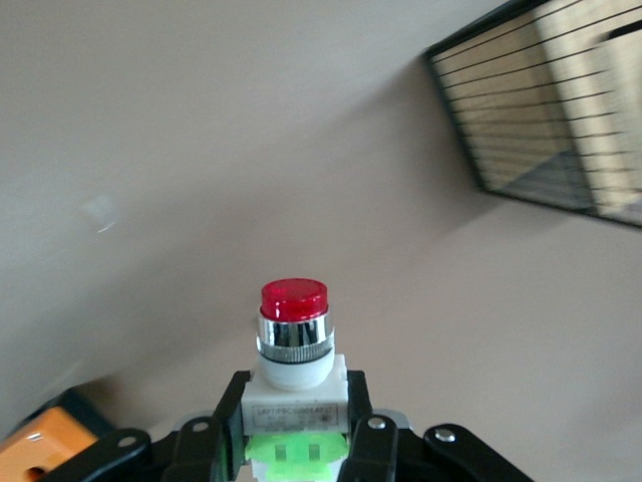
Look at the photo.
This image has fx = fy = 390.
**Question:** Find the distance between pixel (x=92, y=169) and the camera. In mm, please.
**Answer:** 356mm or so.

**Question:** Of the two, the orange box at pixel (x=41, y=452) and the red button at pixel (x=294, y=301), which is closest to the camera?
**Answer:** It's the red button.

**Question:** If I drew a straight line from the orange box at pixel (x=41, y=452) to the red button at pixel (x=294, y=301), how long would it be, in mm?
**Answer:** Best guess: 381mm.

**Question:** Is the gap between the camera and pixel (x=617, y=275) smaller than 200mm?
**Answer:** nope

